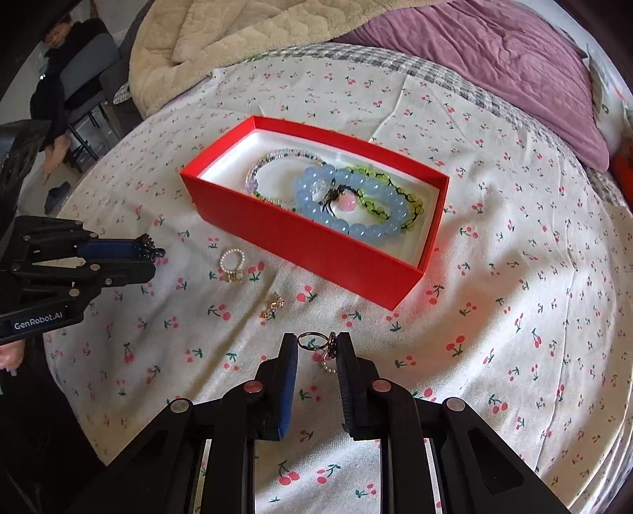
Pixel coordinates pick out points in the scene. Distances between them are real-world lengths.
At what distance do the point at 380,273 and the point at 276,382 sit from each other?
0.081m

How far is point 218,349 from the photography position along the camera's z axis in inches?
5.92

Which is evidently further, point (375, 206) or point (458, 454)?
point (375, 206)

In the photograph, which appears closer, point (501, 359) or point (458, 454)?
point (458, 454)

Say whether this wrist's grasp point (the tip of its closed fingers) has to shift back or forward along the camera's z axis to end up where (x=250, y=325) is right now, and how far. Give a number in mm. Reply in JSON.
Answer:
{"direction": "forward", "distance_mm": 31}

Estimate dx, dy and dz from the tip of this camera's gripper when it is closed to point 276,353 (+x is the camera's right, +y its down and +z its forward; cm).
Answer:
(-2.8, 1.3, 2.4)

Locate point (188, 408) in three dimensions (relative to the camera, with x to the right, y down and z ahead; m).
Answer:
(-0.040, 0.040, 0.060)

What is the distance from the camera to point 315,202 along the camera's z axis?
156mm

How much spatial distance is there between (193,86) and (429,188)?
1.939ft

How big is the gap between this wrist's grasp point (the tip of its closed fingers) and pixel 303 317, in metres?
0.035

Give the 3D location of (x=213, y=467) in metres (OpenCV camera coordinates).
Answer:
(-0.024, 0.044, 0.040)

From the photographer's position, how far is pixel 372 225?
0.474 ft

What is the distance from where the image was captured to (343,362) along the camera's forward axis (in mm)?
91

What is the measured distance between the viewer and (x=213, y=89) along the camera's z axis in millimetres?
351

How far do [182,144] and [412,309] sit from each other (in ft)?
1.079

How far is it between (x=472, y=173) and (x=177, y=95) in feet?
2.122

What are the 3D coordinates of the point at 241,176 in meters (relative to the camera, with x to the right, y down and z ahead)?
(-0.059, -0.080, 0.172)

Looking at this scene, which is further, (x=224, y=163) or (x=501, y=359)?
(x=224, y=163)

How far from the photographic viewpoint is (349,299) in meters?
0.167

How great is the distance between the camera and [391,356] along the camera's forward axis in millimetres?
147

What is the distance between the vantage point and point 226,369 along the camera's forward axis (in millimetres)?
144

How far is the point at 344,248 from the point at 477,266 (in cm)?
12.7

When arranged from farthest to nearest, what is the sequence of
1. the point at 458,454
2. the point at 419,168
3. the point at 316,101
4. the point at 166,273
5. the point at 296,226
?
the point at 316,101 > the point at 166,273 > the point at 419,168 > the point at 296,226 > the point at 458,454

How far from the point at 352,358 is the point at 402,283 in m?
0.057

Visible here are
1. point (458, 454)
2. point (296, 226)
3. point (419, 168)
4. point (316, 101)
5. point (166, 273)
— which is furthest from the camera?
point (316, 101)

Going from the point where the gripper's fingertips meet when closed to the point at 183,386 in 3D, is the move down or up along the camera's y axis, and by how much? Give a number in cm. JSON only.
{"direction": "down", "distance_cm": 3.7}

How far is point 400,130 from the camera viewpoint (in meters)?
0.240
